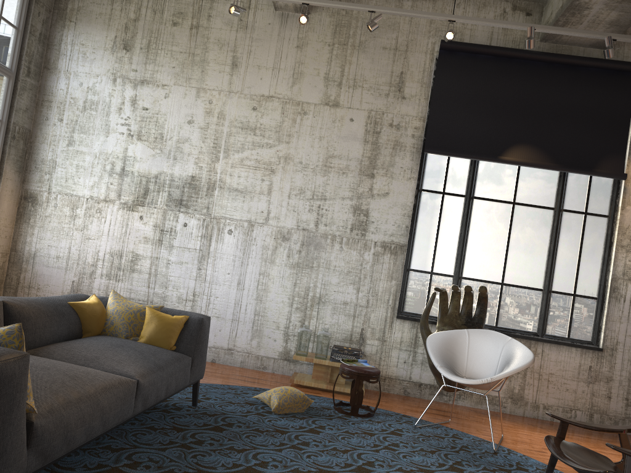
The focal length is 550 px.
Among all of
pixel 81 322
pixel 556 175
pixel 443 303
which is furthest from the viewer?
pixel 556 175

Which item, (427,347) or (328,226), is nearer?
(427,347)

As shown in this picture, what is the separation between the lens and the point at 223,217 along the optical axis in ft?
23.3

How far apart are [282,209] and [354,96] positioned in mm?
1728

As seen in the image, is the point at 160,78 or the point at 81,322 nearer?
the point at 81,322

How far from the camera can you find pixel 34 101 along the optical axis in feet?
24.0

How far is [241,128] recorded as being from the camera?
23.4ft

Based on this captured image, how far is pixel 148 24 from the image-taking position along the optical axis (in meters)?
7.30

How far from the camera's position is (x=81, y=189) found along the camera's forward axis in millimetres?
7254

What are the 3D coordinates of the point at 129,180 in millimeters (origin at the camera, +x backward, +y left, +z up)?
(-7213, 2453, 969)

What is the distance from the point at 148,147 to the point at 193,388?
371 cm

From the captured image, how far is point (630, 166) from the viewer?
22.1ft

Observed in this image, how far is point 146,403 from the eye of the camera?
11.8 feet

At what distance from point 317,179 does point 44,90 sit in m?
3.89

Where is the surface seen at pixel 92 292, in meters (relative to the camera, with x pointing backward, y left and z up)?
(-7.18, 2.93, -0.51)

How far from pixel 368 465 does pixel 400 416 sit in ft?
5.70

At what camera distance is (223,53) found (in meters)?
7.20

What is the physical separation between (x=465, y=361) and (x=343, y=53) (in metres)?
4.16

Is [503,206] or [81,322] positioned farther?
[503,206]

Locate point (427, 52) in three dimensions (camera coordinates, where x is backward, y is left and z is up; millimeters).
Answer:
(-6999, -1441, 2583)

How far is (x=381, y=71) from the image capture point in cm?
703

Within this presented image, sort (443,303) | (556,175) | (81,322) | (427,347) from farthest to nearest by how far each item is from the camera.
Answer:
(556,175) → (443,303) → (427,347) → (81,322)

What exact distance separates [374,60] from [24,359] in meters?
5.97
